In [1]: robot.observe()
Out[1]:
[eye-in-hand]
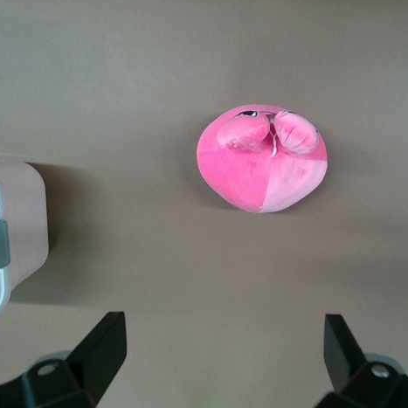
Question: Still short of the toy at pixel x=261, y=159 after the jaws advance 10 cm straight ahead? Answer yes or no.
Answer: Yes.

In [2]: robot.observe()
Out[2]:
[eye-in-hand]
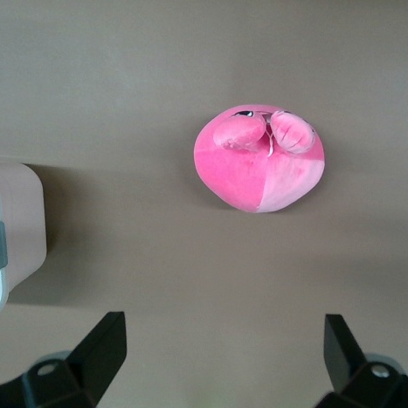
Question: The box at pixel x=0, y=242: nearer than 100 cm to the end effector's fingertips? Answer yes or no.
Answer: Yes.

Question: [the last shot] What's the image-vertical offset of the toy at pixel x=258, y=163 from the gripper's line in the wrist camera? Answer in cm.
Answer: Up by 7.4 cm.

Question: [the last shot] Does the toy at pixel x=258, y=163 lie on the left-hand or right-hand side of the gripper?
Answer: Right.

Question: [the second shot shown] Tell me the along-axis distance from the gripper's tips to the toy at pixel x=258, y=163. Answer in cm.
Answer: 25.5 cm.

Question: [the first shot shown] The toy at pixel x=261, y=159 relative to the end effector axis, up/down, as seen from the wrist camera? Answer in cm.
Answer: Up by 7.9 cm.

